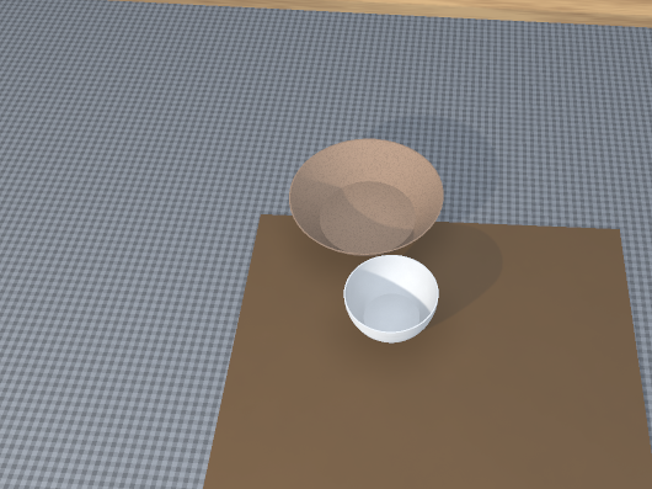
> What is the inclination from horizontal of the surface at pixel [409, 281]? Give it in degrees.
64 degrees
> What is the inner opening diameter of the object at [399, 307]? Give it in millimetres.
79 millimetres
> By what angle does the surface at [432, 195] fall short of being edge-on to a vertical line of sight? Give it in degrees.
35 degrees
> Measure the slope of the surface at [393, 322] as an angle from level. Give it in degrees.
0 degrees
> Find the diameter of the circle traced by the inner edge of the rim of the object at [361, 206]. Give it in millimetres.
143 millimetres
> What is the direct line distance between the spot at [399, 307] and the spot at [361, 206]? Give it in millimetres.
125 millimetres
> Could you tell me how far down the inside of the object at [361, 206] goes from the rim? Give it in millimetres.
34 millimetres
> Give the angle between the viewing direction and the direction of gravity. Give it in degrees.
39 degrees
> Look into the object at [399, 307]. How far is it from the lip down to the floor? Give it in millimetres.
38 millimetres
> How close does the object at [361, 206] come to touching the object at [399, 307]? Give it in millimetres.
5 millimetres
